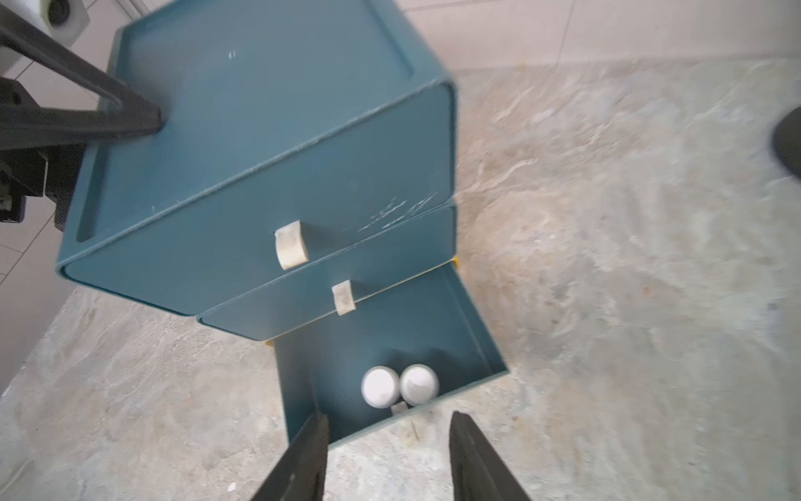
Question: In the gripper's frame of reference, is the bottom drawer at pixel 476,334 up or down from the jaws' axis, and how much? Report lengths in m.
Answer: Down by 0.097m

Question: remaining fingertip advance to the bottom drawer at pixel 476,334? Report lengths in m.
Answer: About 0.156m

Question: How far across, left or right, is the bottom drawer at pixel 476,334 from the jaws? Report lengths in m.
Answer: Right by 0.083m

